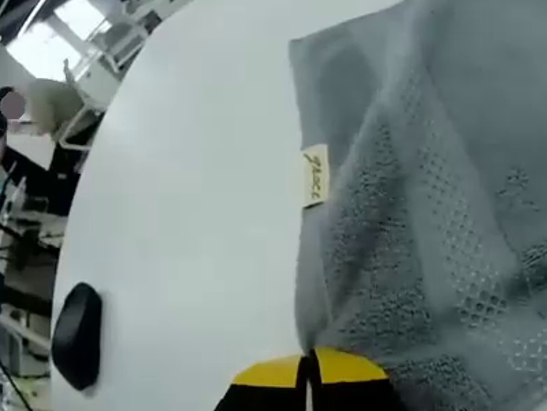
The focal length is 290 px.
Pixel <497, 374> lies at roughly 7.0 cm from the camera.
The camera is separated from pixel <313, 181> by 16.2 cm.
Of pixel <133, 170> and pixel <398, 322>, the lower depth value goes to pixel <398, 322>.
